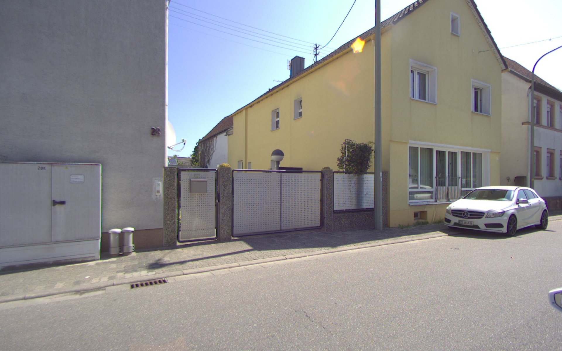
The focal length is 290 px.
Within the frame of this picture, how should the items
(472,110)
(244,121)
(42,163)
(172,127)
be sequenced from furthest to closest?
(244,121) → (472,110) → (172,127) → (42,163)

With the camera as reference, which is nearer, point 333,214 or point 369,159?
point 333,214

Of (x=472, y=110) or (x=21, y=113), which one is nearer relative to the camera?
(x=21, y=113)

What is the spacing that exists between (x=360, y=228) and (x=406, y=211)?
2.41 metres

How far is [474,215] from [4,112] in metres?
11.4

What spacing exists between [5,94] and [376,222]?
30.4 ft

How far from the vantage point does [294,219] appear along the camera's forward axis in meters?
8.13

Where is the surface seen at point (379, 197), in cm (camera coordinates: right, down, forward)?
(307, 61, 923)

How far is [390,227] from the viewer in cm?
927

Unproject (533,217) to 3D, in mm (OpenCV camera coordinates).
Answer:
(8436, 1300, 9716)

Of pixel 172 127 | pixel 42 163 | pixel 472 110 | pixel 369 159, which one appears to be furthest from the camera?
pixel 472 110

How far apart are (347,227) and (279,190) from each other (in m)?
2.58

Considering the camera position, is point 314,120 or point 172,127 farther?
point 314,120

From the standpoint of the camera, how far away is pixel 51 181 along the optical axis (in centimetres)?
505

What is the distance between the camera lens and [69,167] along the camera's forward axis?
5180 mm

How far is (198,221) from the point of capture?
22.4 ft

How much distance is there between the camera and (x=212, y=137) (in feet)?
92.0

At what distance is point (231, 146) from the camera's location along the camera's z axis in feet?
77.1

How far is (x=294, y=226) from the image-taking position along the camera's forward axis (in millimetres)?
8187

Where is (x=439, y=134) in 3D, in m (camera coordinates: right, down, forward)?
(6.13, -1.63, 11.29)

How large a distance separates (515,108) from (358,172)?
12.8 m

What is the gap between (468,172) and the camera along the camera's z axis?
505 inches

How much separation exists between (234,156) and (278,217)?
15.7m
